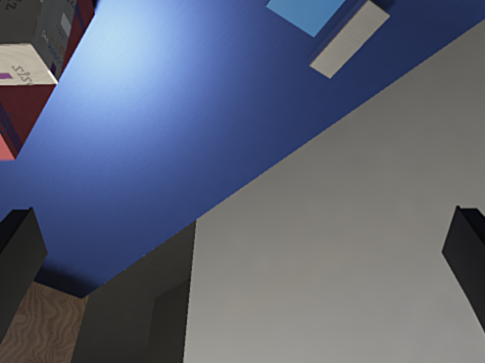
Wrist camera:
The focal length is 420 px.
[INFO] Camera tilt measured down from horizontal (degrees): 43
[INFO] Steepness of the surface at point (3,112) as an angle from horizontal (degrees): 90
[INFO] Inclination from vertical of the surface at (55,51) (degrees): 0
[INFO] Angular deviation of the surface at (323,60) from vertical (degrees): 89
